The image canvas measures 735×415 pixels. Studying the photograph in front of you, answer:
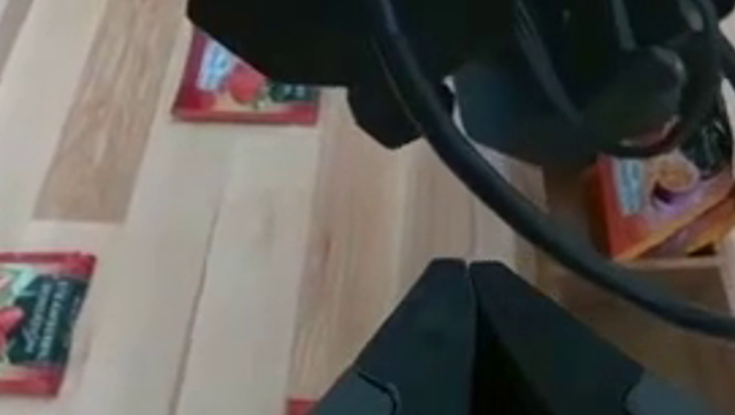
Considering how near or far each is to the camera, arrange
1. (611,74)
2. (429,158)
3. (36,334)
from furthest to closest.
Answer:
(429,158), (36,334), (611,74)

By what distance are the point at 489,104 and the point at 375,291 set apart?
18.4 centimetres

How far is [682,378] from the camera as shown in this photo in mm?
359

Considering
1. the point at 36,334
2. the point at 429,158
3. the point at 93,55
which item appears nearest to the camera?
the point at 36,334

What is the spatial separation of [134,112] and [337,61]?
0.976ft

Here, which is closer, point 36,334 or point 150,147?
point 36,334

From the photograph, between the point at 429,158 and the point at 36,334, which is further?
the point at 429,158

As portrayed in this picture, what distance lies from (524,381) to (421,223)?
0.33 metres

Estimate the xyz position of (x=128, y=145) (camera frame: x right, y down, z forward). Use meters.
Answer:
(-0.119, -0.032, 0.441)

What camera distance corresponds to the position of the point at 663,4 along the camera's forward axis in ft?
0.72

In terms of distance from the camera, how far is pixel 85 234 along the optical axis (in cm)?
41.4

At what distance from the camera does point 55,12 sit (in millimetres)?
491

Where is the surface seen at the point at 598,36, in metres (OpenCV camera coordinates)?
(0.055, -0.041, 0.208)

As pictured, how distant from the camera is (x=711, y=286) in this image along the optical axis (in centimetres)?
34.3

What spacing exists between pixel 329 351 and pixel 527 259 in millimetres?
98

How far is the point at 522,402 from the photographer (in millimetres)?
79

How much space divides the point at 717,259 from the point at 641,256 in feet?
0.09

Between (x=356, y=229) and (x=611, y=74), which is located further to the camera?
(x=356, y=229)

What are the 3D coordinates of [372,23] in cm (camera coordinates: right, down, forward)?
(0.1, -3.4, 15.9)

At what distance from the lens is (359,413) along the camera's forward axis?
0.07 metres

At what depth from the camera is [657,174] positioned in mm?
341

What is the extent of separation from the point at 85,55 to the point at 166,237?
0.419ft

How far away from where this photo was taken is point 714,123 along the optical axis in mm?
333
